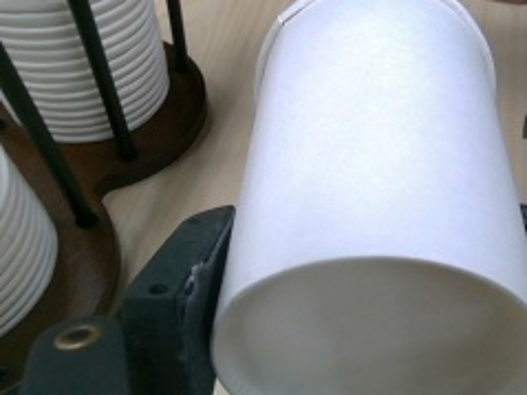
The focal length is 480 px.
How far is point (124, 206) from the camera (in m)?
0.212
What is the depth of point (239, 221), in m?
0.079
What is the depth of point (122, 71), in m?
0.200
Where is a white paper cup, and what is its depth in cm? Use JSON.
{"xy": [382, 338], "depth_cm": 7.5}
